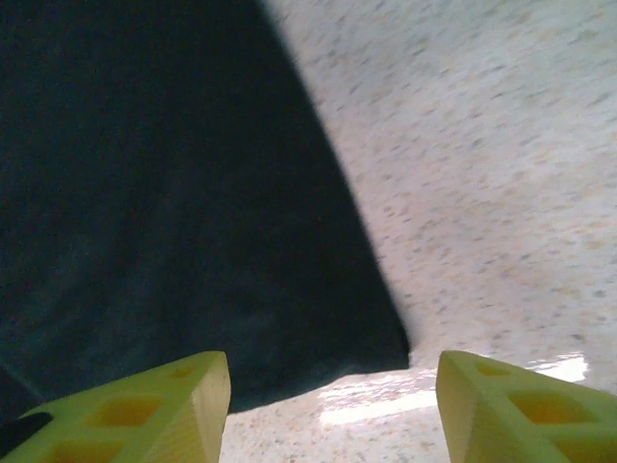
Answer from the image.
### How far forward is the black cloth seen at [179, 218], measured from the fingertips along where the gripper points?
approximately 16.4 centimeters

### lateral offset of the black cloth from the gripper fingers?
left by 9.8 centimeters

